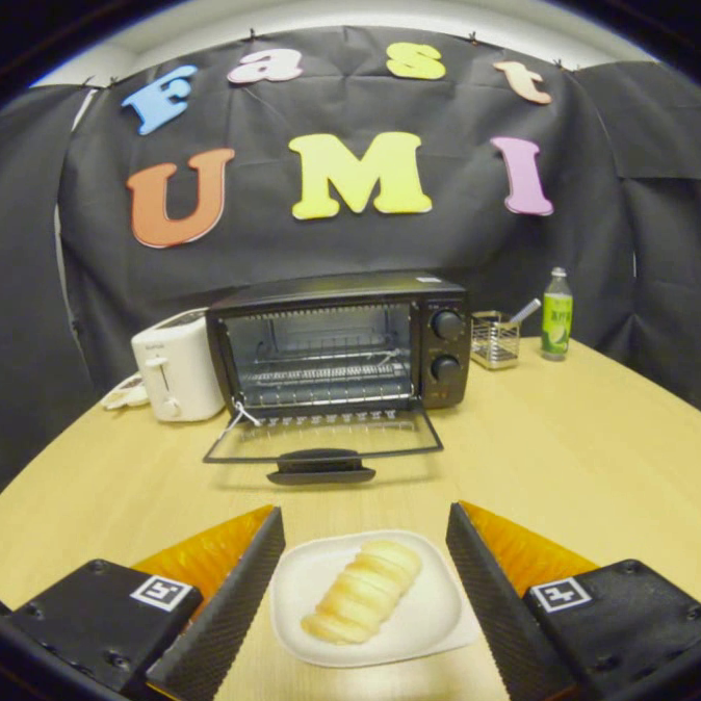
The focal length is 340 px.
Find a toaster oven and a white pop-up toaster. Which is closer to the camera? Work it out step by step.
Toaster oven: pixel (336, 346), depth ≈ 60.3 cm
White pop-up toaster: pixel (170, 346), depth ≈ 41.1 cm
Depths: 41.1 < 60.3
Closer to the camera: white pop-up toaster
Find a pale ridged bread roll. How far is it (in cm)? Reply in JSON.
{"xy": [359, 601], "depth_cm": 16.9}
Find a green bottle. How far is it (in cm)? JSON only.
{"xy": [557, 303], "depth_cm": 56.2}
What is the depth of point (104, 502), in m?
0.281
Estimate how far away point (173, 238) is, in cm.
65.4
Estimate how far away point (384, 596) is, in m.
0.178
